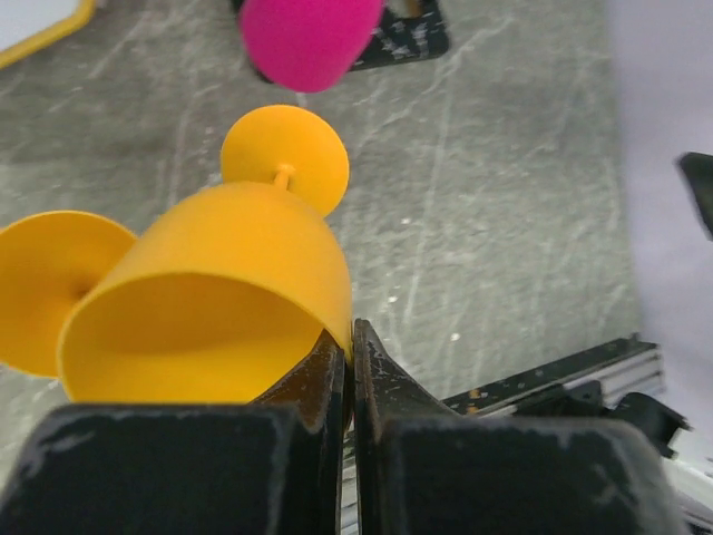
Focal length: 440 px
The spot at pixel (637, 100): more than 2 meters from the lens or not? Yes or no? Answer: No.
